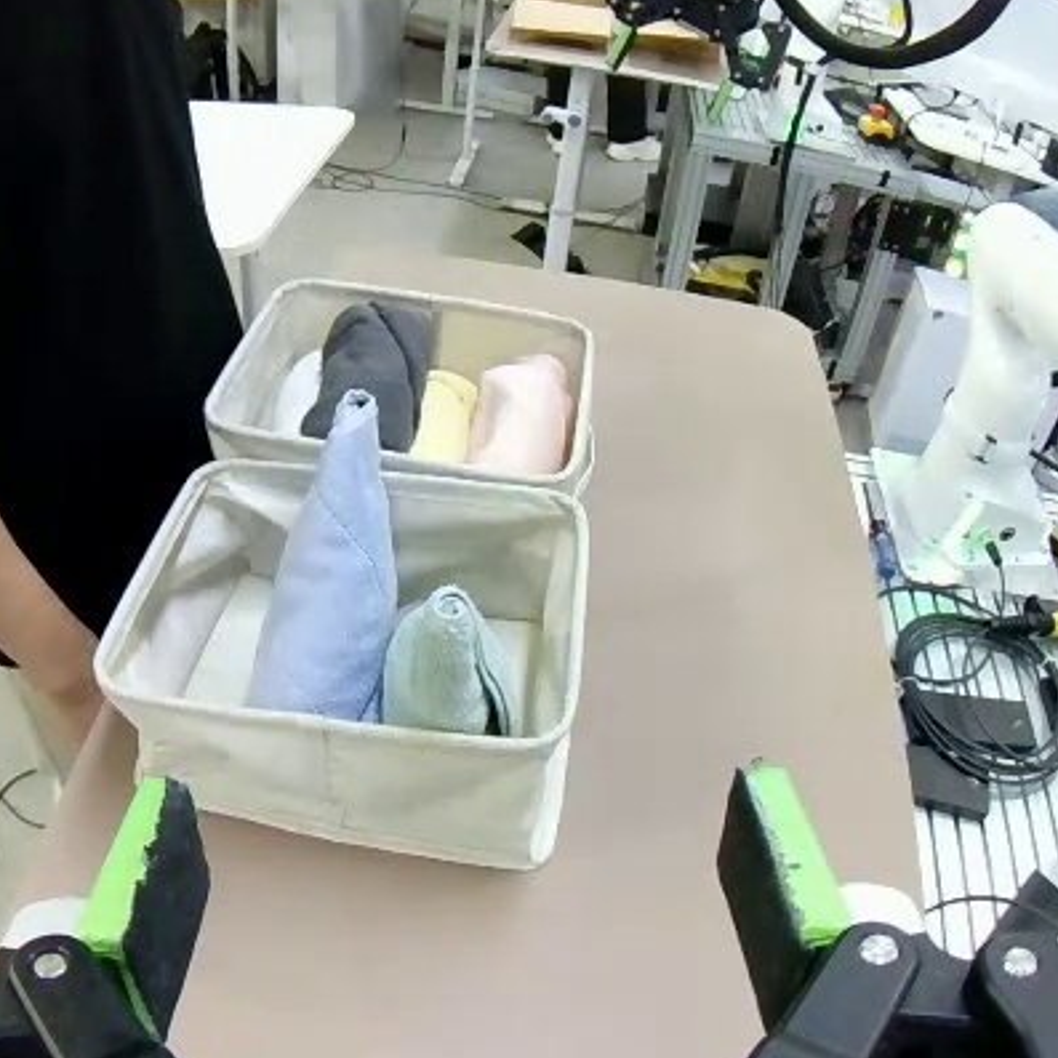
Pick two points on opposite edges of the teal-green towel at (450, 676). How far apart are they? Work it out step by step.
Real size ≈ 8.1 cm
Opposite edges: (450, 587), (450, 731)
Size in pixels = 731 - 587 = 144 px
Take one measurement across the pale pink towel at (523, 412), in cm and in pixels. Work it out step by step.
Real size ≈ 7.9 cm
Opposite edges: (477, 405), (571, 421)
Size in pixels = √((571 - 477)² + (421 - 405)²) = 95 px
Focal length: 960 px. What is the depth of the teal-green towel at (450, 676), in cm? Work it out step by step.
Distance from the camera = focal length · real size / size in pixels = 960 · 8.1 / 144 = 54.0 cm
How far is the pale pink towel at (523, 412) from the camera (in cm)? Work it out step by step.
Distance from the camera = focal length · real size / size in pixels = 960 · 7.9 / 95 = 79.8 cm
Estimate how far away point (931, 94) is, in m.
2.261
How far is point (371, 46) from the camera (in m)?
3.796
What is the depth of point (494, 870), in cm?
59.1
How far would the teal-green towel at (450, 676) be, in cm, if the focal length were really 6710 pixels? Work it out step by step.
Distance from the camera = focal length · real size / size in pixels = 6710 · 8.1 / 144 = 377.4 cm
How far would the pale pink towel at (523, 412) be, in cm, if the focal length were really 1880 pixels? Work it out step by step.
Distance from the camera = focal length · real size / size in pixels = 1880 · 7.9 / 95 = 156.3 cm
